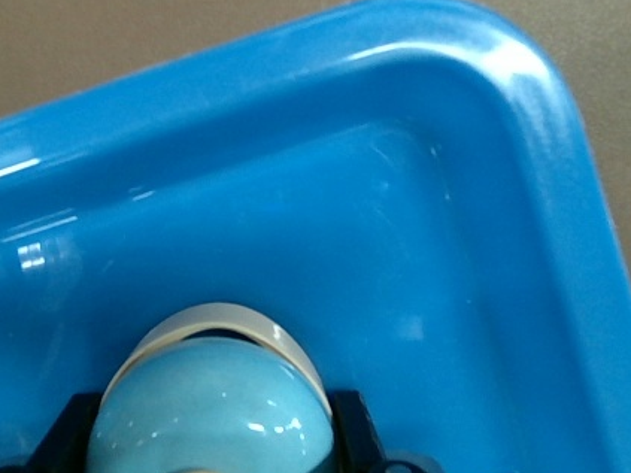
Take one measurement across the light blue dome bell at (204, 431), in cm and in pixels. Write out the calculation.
True size ≈ 5.4 cm
Edges: (93, 431), (333, 431)
Apparent size = 333 − 93 = 240 px
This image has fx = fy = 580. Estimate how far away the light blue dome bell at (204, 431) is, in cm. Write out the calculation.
Depth = focal length × true size ÷ apparent size = 580 × 5.4 ÷ 240 = 13.1 cm
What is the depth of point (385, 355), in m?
0.153
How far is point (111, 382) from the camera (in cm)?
14.5
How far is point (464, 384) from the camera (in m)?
0.152
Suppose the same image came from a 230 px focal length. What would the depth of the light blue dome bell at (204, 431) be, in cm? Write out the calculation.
Depth = focal length × true size ÷ apparent size = 230 × 5.4 ÷ 240 = 5.2 cm
